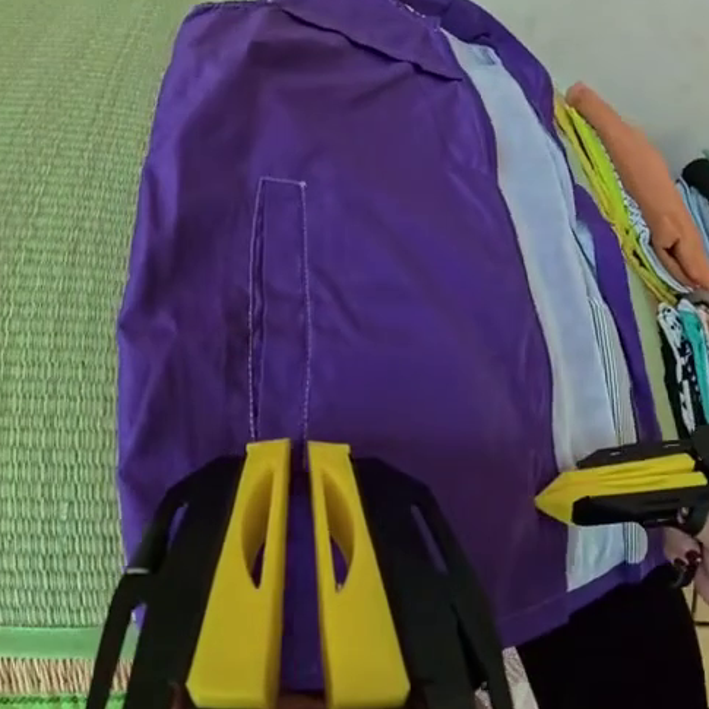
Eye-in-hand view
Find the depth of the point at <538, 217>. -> 38.6 centimeters
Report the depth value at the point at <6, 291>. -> 14.2 centimeters
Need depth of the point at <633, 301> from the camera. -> 59.3 centimeters
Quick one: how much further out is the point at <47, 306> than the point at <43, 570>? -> 4.0 centimeters
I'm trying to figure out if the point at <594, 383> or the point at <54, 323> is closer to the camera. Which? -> The point at <54, 323>
